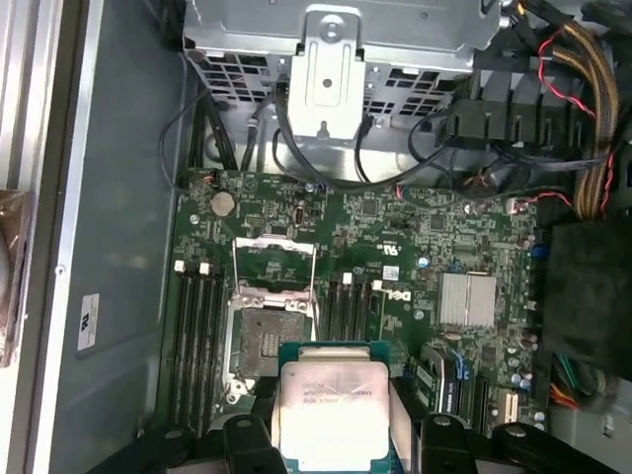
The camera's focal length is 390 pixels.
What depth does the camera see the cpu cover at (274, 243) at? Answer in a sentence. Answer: The cpu cover at (274, 243) lies at roughly 325 millimeters from the camera.
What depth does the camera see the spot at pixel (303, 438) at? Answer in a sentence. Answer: The spot at pixel (303, 438) lies at roughly 153 millimeters from the camera.
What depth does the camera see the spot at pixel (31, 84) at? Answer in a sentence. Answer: The spot at pixel (31, 84) lies at roughly 359 millimeters from the camera.
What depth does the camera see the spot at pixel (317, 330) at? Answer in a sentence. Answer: The spot at pixel (317, 330) lies at roughly 325 millimeters from the camera.
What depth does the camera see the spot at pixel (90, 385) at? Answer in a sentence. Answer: The spot at pixel (90, 385) lies at roughly 227 millimeters from the camera.
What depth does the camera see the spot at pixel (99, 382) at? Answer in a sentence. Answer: The spot at pixel (99, 382) lies at roughly 237 millimeters from the camera.
